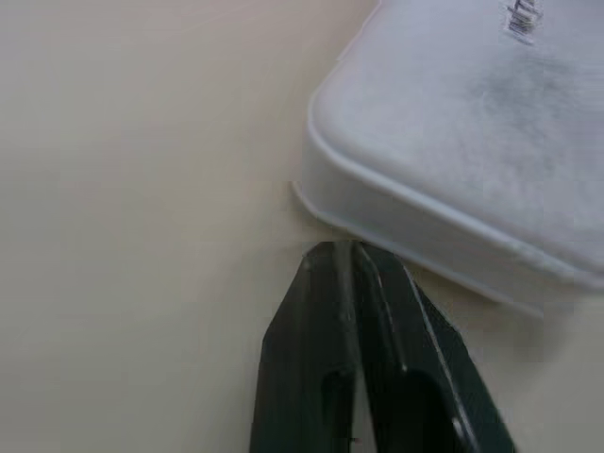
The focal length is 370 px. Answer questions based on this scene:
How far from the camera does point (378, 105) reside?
8.6 cm

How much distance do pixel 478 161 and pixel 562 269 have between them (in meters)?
0.028

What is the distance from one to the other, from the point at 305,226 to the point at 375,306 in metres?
0.045

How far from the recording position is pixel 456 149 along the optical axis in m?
0.082

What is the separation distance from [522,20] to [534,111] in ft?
0.134

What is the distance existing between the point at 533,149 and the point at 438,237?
31mm

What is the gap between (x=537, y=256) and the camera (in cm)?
7.5

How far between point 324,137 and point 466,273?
0.047 meters

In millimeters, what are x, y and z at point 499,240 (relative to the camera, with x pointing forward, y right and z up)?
(76, 41, -2)

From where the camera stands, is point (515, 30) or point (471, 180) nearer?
point (471, 180)

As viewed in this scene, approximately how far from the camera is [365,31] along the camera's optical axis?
10.3cm

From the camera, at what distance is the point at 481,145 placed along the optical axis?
8.3 centimetres

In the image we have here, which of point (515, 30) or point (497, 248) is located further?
point (515, 30)

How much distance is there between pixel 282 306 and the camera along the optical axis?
7.1 centimetres

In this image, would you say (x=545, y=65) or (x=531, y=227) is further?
(x=545, y=65)

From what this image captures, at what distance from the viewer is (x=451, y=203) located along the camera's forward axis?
0.251 ft

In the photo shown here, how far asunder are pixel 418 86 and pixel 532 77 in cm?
3.4

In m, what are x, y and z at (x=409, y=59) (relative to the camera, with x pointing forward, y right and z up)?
(0.096, 0.028, 0.044)

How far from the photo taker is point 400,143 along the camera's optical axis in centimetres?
8.1

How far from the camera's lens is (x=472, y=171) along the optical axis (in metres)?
0.079

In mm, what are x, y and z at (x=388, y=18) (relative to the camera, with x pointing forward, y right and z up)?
(105, 25, 60)
